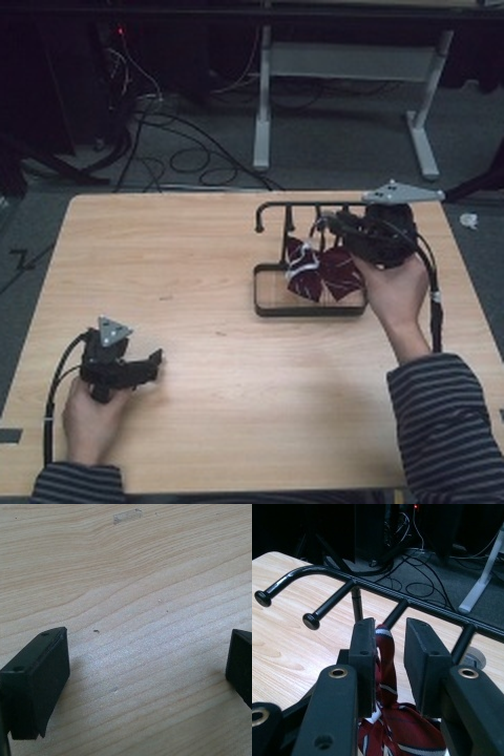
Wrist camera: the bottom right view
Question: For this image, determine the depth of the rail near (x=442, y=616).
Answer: I'd estimate 148 mm.

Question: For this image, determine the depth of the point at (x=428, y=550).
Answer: I'd estimate 1838 mm.

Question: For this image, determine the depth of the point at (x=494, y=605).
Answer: I'd estimate 1419 mm.

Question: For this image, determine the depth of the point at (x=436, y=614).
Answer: I'd estimate 150 mm.

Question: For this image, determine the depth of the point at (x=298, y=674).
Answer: I'd estimate 335 mm.

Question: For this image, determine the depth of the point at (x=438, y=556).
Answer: I'd estimate 1629 mm.

